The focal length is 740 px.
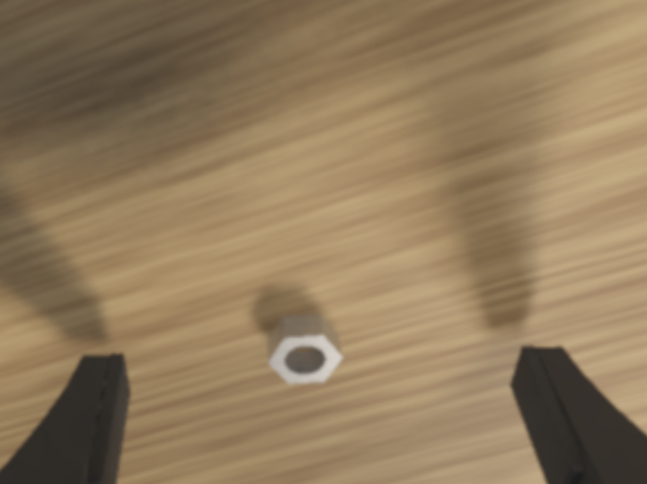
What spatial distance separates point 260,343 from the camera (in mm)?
114

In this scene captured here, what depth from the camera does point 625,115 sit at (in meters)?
0.10

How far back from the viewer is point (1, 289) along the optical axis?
0.338 ft

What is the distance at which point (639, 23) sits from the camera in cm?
8.9

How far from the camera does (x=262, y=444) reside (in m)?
0.13

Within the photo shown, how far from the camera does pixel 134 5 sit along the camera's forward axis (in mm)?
82
